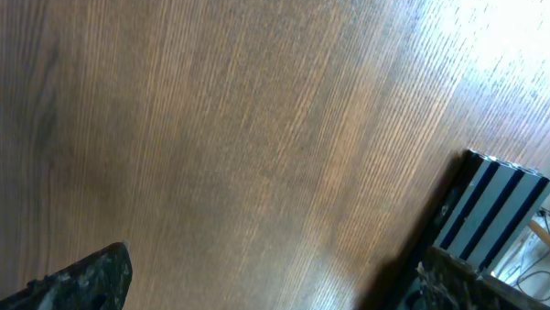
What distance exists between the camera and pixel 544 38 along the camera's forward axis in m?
0.20

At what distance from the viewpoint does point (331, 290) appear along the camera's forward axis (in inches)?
11.24

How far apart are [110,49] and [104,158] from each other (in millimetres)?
88

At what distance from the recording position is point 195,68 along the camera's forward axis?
0.22m

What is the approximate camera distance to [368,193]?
24.8 cm

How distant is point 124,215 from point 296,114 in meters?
0.18

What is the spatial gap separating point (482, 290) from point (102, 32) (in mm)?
256

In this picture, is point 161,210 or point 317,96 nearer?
point 317,96

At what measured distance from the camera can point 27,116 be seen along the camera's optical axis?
23.9 cm

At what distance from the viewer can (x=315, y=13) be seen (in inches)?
7.98

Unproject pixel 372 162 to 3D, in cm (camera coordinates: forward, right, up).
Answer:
(23.8, 7.9, -0.6)

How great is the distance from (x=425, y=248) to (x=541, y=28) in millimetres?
180

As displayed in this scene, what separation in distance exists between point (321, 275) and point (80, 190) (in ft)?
0.76

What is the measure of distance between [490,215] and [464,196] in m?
0.03

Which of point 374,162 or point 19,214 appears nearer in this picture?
point 374,162

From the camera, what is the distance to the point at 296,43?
210mm

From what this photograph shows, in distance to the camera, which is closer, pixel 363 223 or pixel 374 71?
pixel 374 71

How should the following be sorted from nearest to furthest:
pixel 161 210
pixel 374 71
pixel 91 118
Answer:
pixel 374 71, pixel 91 118, pixel 161 210

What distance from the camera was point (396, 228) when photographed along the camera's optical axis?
258 mm

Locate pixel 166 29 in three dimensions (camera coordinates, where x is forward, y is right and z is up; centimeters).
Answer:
(21.1, -7.7, 8.9)

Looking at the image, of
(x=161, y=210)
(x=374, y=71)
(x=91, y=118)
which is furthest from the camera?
(x=161, y=210)

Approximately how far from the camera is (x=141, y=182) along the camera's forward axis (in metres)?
0.26

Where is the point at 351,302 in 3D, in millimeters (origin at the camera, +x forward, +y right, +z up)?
(290, 76, -145)
